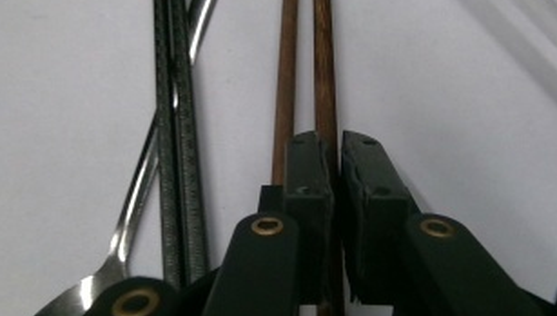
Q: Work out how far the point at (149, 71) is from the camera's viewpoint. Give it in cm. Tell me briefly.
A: Maybe 12.5 centimeters.
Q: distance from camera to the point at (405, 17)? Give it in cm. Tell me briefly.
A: 12.6 centimeters.
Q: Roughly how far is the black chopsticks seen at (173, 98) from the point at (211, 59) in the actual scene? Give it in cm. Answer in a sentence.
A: It's about 1.8 centimeters.
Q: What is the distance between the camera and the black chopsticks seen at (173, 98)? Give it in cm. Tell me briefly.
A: Estimated at 11.9 centimeters.
